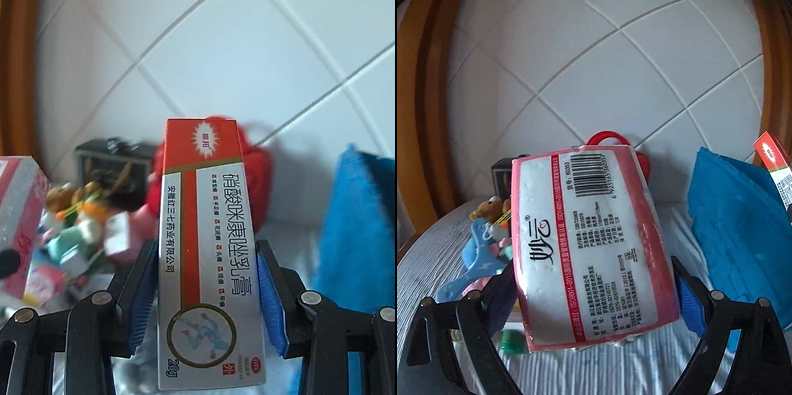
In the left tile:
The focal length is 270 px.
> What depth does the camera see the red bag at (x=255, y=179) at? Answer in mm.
From the viewpoint of this photo, the red bag at (x=255, y=179) is 613 millimeters away.
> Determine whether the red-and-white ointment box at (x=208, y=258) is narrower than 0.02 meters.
nope
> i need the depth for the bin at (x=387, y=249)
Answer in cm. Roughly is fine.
In camera coordinates, the bin at (x=387, y=249) has a depth of 19 centimeters.
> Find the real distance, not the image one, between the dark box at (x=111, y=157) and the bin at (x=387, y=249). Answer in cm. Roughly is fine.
The actual distance between the dark box at (x=111, y=157) and the bin at (x=387, y=249) is close to 70 centimeters.
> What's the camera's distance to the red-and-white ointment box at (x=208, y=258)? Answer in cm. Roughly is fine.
Measured from the camera, the red-and-white ointment box at (x=208, y=258) is 11 centimeters away.
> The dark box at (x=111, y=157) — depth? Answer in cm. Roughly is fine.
The dark box at (x=111, y=157) lies at roughly 73 centimeters from the camera.
